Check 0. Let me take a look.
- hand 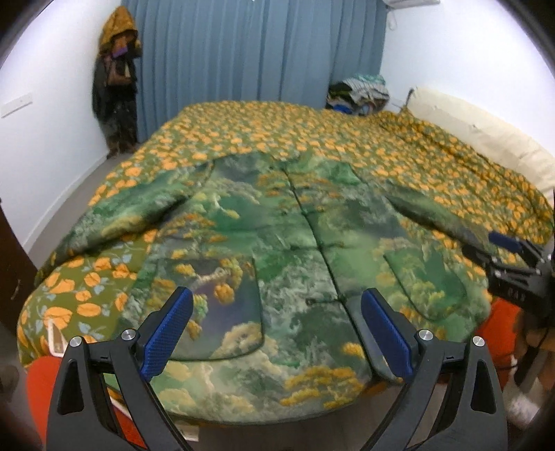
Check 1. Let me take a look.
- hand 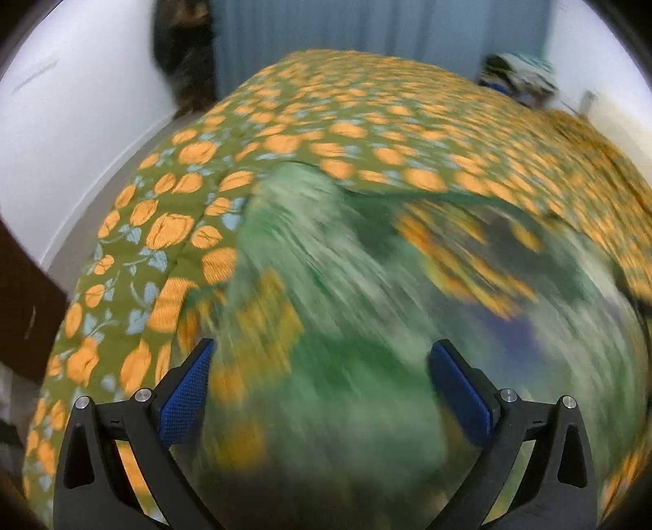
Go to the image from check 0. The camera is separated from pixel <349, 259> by 301 millimetres.
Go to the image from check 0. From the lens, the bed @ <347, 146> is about 861 millimetres away.
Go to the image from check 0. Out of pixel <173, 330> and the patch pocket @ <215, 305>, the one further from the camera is the patch pocket @ <215, 305>.
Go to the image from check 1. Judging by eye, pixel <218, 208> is 219 millimetres from the camera.
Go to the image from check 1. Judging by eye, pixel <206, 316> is 161 millimetres from the camera.
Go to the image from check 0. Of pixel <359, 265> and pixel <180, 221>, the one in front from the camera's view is pixel <359, 265>.
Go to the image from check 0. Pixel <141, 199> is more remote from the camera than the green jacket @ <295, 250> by 75 millimetres.
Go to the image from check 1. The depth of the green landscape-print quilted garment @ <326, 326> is 141 millimetres.
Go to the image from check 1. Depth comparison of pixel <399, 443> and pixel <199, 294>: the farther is pixel <199, 294>.
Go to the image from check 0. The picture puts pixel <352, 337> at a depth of 197 millimetres.
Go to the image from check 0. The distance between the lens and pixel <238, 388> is 150 millimetres.
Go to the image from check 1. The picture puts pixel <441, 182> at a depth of 275 millimetres.
